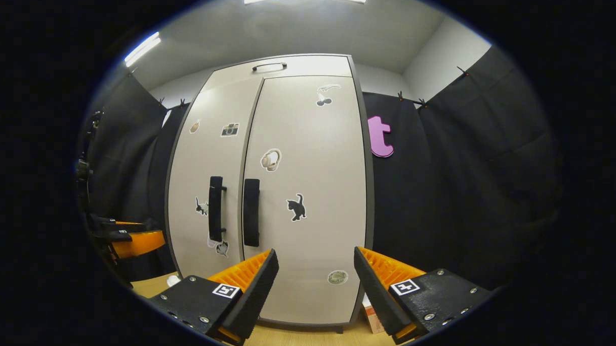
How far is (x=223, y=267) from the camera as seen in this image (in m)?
0.264

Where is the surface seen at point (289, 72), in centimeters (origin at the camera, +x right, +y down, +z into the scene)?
(-5.9, -35.0, 40.1)

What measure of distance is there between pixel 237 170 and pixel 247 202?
0.270ft

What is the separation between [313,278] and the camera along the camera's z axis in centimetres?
28.0

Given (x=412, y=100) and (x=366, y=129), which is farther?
(x=412, y=100)

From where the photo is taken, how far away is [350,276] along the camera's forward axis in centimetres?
27.9

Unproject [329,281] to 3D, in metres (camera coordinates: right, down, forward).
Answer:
(0.047, 0.276, 0.278)

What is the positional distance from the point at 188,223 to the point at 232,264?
5.99 inches

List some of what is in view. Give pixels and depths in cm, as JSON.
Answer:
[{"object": "shoe cabinet", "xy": [292, 65], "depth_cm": 41.2}]

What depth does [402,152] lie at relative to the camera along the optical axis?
83.6cm

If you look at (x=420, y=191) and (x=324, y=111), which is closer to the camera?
(x=324, y=111)

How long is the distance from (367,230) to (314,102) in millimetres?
358

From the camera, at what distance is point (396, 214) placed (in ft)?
2.423

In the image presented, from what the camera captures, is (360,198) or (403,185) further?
(403,185)

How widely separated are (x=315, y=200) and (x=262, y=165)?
13.7 cm

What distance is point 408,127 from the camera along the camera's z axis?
875 millimetres

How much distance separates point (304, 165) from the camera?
0.330m

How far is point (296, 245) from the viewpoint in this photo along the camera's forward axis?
0.296 m
